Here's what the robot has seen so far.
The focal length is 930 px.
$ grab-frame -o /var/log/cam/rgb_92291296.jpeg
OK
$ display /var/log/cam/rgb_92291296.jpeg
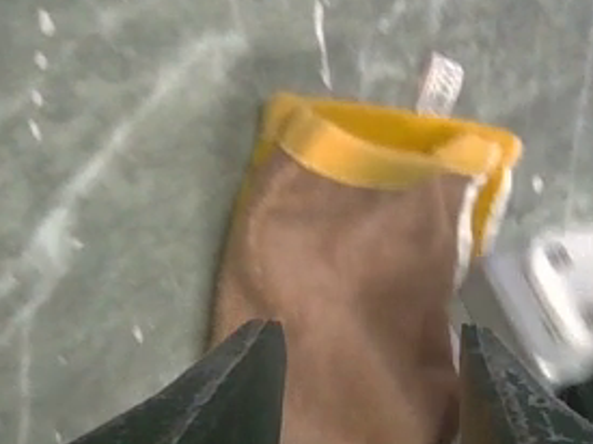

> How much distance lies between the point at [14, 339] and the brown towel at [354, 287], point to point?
about 110 mm
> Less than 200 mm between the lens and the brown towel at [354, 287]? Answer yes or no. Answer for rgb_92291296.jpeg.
no
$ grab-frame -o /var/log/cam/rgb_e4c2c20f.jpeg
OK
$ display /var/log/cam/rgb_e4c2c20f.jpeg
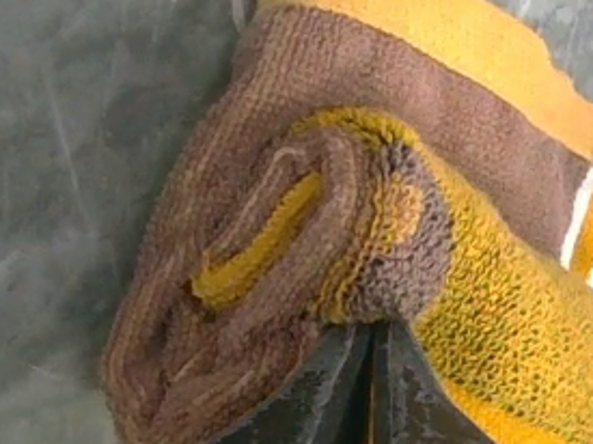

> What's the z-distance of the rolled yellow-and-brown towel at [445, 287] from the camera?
about 143 mm
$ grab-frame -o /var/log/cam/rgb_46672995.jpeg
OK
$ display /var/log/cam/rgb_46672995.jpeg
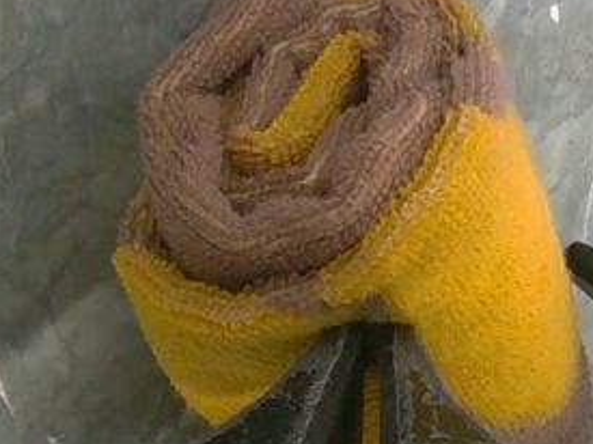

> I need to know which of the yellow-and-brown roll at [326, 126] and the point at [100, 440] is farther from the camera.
the point at [100, 440]
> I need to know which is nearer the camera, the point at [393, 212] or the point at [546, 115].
the point at [393, 212]
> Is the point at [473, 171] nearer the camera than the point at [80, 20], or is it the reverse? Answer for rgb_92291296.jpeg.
the point at [80, 20]
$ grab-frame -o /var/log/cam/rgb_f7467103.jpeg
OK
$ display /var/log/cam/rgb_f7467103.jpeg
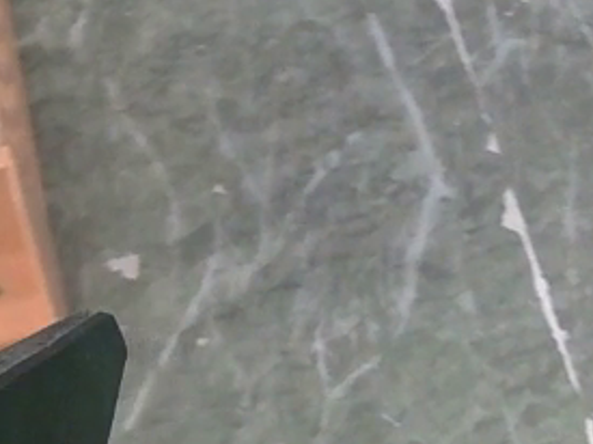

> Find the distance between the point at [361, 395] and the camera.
about 402 mm
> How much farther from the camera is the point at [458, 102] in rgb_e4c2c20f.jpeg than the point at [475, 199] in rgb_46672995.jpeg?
40 mm
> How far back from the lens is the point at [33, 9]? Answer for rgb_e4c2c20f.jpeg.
about 139 mm
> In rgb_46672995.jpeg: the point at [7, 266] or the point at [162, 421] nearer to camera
the point at [7, 266]
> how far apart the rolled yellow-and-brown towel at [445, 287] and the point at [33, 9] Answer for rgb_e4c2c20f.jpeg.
about 73 mm
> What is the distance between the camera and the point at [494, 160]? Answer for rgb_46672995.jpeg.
about 127 mm
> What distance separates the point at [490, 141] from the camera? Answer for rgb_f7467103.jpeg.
about 449 mm
